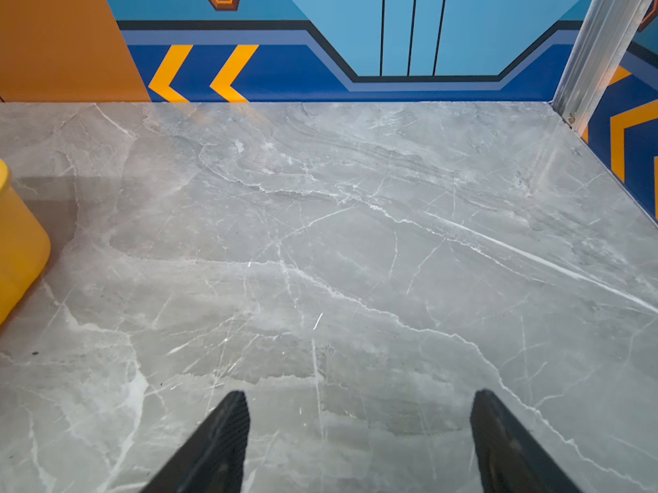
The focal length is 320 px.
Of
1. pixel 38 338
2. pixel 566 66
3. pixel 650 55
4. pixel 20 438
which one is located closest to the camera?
pixel 20 438

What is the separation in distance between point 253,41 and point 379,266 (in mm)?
334

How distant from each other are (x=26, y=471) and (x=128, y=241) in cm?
14.3

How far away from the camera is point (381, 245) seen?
249 mm

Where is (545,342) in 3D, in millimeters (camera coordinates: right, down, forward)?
(138, 57, 188)

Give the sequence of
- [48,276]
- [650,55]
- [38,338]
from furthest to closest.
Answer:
[650,55] > [48,276] > [38,338]

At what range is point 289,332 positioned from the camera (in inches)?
8.31

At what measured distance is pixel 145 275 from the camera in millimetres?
249

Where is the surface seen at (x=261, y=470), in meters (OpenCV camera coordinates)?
(-0.031, 0.103, 0.167)

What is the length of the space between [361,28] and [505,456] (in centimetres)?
43.0

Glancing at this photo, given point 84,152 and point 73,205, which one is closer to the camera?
point 73,205

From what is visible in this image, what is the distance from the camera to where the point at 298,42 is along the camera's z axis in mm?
399

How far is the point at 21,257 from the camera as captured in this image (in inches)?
9.26

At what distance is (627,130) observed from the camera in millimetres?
329

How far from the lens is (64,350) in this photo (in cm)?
21.8

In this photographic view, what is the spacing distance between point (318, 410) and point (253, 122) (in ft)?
1.02

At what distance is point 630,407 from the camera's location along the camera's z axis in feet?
0.53

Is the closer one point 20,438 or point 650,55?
point 20,438

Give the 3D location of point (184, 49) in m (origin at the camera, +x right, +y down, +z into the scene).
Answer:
(-0.182, -0.237, 0.418)

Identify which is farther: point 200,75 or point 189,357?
point 200,75

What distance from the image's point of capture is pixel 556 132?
0.33 metres

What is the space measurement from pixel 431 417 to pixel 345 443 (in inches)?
1.86

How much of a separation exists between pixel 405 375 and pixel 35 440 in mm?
195
